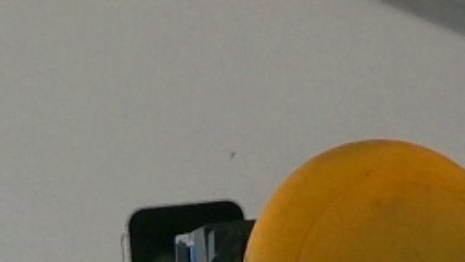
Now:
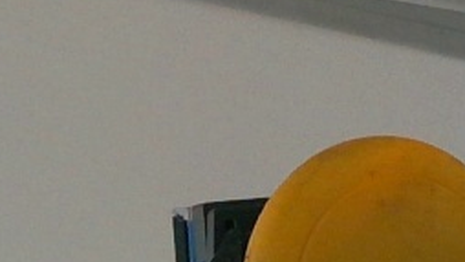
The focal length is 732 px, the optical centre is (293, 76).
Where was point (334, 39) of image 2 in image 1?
[384, 12]
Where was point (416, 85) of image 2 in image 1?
[457, 70]
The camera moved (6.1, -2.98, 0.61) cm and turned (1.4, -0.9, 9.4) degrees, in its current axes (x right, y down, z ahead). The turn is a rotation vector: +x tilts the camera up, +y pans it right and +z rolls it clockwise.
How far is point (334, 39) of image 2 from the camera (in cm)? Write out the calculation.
In image 1: (384, 12)
Lens distortion: small
Corrected for the turn = (384, 12) rotated by (-1.4, 0.9, -9.4) degrees = (385, 15)
Parallax in x = 385 - 334 = 51 px
Pixels from centre = 385 - 293 = 92 px
Depth = (focal length * move right - pixels from centre * move ahead) / parallax = (732 * 6.1 - 92 * 0.61) / 51 = (4465.2 - 56.12) / 51 = 4409.08 / 51 = 86.5 cm
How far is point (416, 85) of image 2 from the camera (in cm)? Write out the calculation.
In image 1: (457, 70)
Lens distortion: small
Corrected for the turn = (457, 70) rotated by (-1.4, 0.9, -9.4) degrees = (467, 60)
Parallax in x = 467 - 416 = 51 px
Pixels from centre = 467 - 293 = 174 px
Depth = (focal length * move right - pixels from centre * move ahead) / parallax = (732 * 6.1 - 174 * 0.61) / 51 = (4465.2 - 106.14) / 51 = 4359.06 / 51 = 85.5 cm
